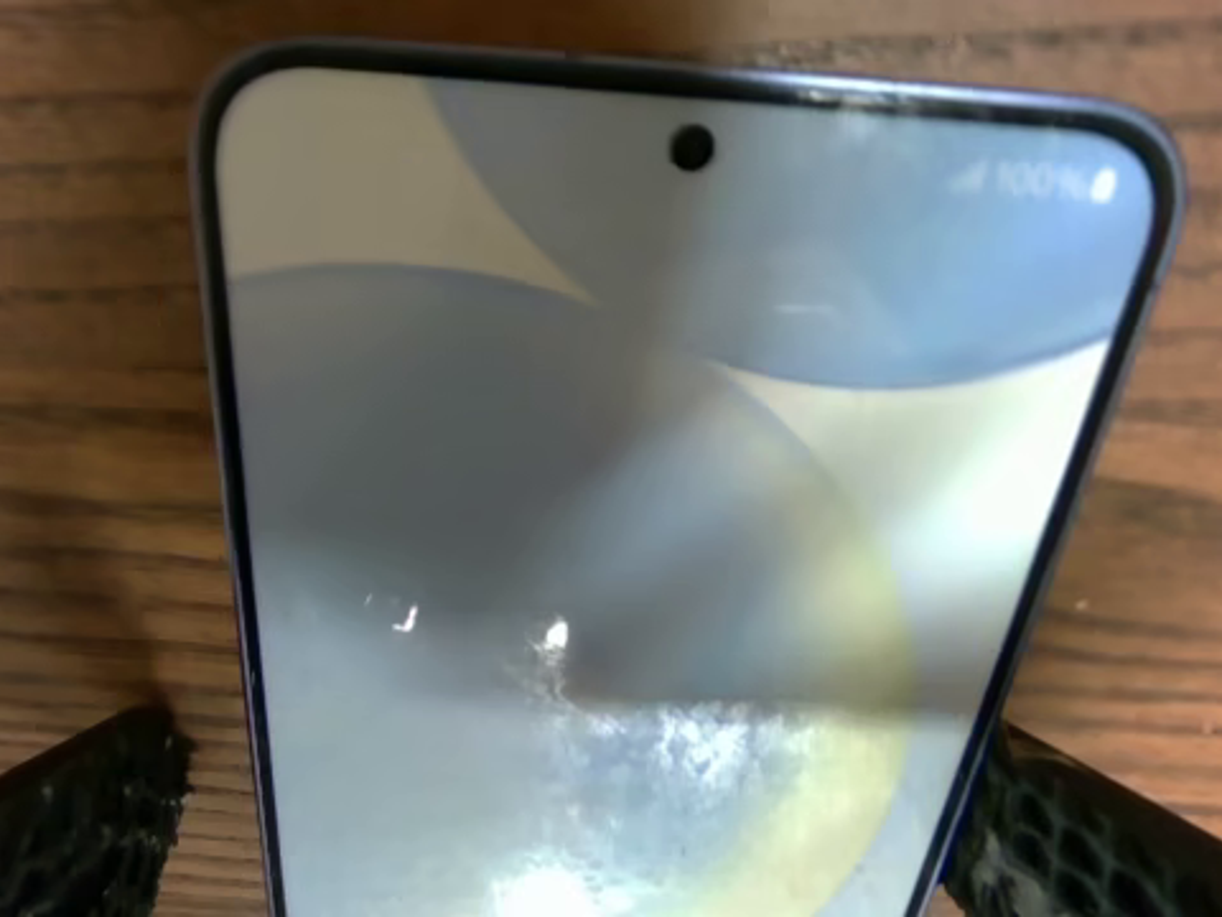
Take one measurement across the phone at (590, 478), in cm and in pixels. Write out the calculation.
Real size ~ 8.0 cm
Edges: (225, 478), (1083, 478)
Apparent size = 1083 - 225 = 858 px
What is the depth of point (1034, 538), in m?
0.078
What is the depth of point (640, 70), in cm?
6.5
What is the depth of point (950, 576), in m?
0.079
